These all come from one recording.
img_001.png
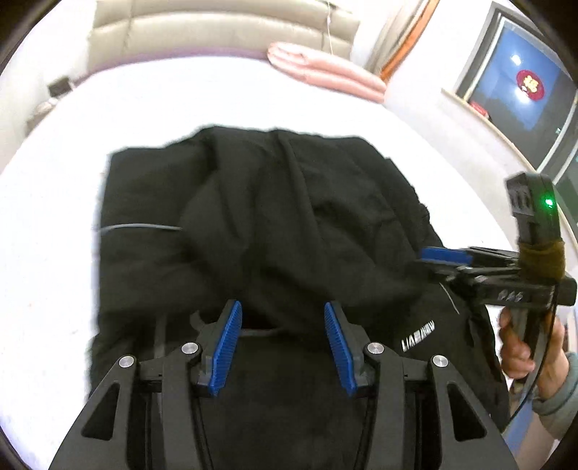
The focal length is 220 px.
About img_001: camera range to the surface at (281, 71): 96 cm
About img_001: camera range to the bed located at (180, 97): 53 cm
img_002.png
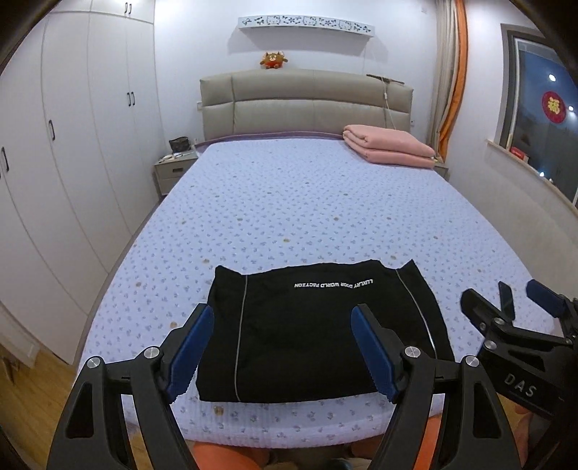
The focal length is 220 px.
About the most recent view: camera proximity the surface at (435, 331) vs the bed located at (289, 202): the surface at (435, 331)
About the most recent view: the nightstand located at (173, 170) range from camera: 180 cm
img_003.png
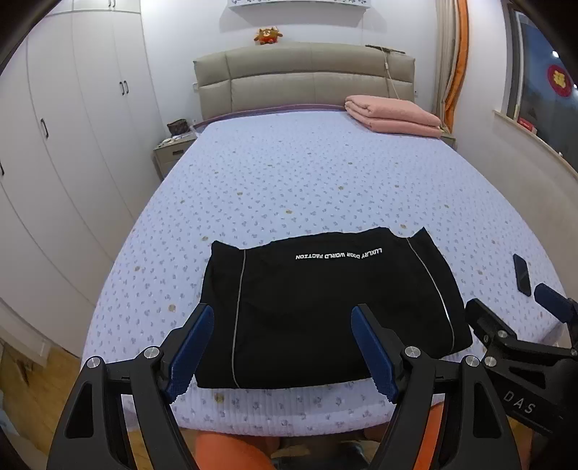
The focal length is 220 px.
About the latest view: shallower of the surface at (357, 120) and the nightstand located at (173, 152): the surface at (357, 120)
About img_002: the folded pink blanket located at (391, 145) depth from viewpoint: 125 cm
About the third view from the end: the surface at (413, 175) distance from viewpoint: 59 cm
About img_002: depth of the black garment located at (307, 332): 42 cm
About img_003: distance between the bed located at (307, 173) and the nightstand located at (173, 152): 151 cm
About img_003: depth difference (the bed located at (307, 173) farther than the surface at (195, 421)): 53 cm
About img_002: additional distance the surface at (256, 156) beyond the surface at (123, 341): 94 cm
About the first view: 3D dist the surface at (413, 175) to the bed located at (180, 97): 77 cm
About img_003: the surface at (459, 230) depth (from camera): 56 cm
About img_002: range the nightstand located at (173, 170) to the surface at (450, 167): 275 cm
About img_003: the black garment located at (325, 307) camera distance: 38 cm
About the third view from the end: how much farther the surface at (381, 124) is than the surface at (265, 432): 69 cm
